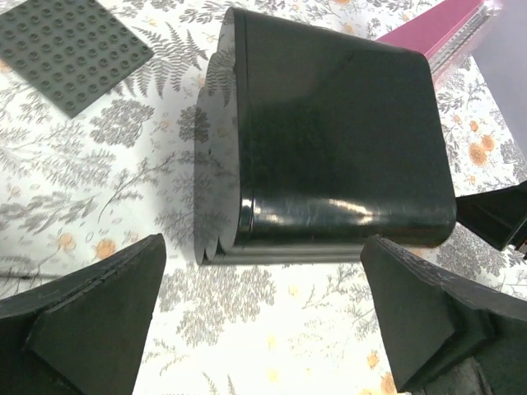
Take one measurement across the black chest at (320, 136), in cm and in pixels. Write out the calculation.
Real span ~ 25.7 cm
Edge pixels: (194, 136), (443, 136)
Span in the image = 443 - 194 = 249 px
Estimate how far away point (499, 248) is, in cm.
34.7
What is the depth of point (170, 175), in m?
0.41
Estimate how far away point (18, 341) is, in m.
0.06
